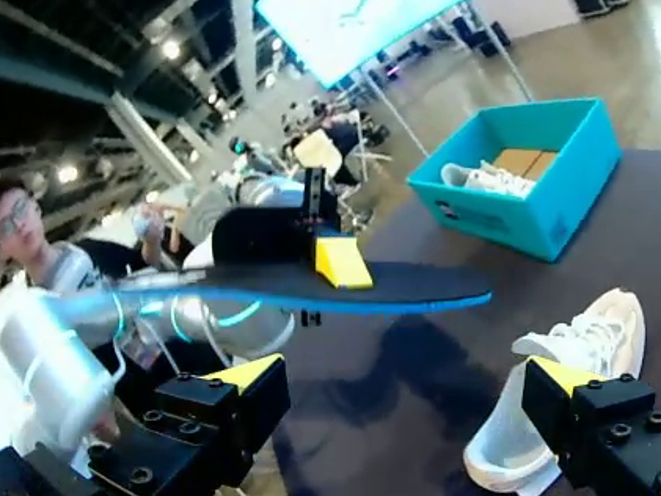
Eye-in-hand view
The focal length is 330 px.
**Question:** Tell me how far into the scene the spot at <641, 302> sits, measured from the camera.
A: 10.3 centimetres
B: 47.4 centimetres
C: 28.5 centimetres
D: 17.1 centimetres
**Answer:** C

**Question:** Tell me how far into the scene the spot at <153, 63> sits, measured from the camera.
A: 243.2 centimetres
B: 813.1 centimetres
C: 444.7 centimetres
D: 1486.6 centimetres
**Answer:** C

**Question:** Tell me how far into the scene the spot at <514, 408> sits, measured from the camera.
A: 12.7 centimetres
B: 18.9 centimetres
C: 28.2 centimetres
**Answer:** C

